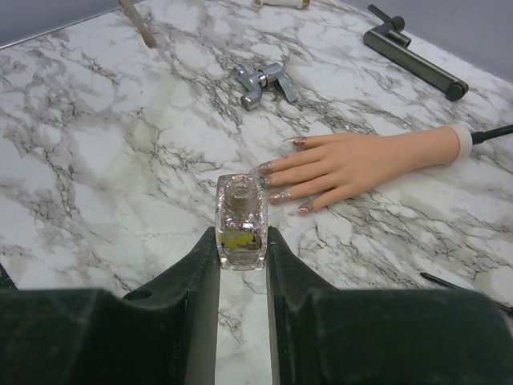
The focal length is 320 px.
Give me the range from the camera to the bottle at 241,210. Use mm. 121 mm
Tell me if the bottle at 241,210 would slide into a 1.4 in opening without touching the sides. yes
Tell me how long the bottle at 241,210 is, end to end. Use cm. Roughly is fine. 4 cm
